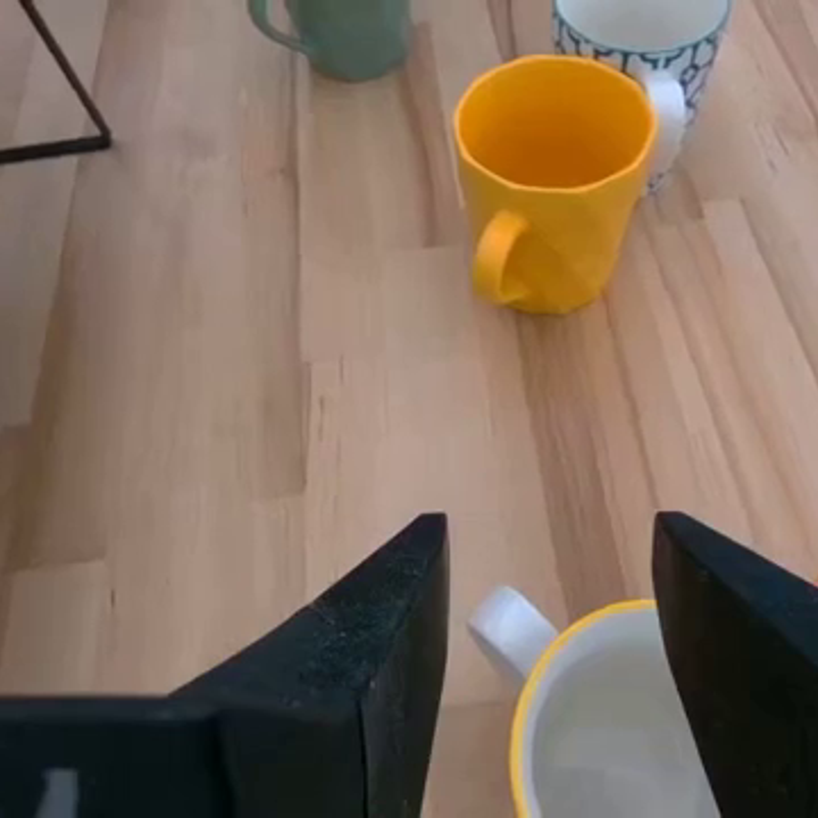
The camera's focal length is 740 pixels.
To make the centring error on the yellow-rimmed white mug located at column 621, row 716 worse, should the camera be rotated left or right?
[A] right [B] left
B
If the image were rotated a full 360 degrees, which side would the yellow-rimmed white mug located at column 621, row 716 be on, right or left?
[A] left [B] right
B
